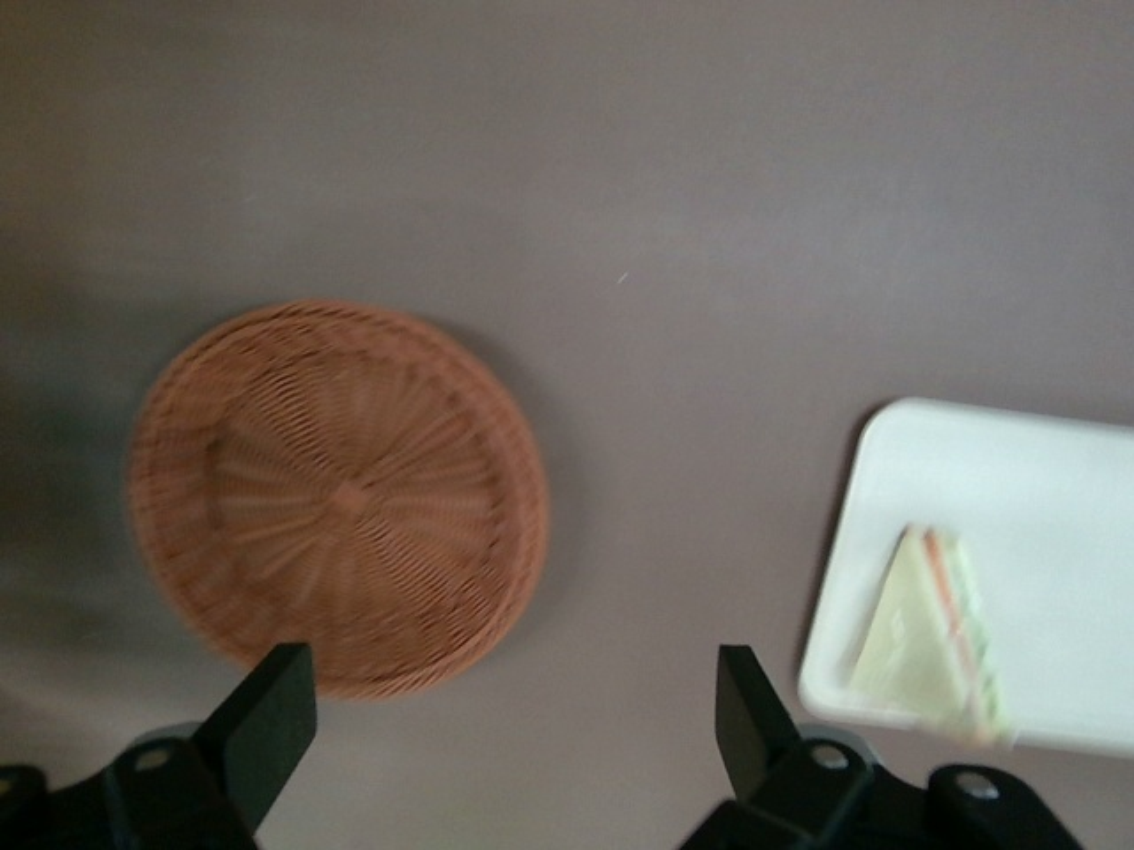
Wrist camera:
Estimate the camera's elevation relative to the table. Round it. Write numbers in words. Fifty centimetres.
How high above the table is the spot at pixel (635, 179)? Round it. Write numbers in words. Zero centimetres.
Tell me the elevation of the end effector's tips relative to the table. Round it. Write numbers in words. Thirty-six centimetres.
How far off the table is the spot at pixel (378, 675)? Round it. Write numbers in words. Five centimetres.
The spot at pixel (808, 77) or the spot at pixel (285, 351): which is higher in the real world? The spot at pixel (285, 351).
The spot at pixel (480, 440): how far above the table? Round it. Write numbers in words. Two centimetres.
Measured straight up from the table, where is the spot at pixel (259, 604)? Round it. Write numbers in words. Two centimetres.
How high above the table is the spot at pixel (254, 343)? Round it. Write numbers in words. Four centimetres.
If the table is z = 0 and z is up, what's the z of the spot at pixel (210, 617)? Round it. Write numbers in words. Five centimetres.
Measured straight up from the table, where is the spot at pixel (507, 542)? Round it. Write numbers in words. Three centimetres.
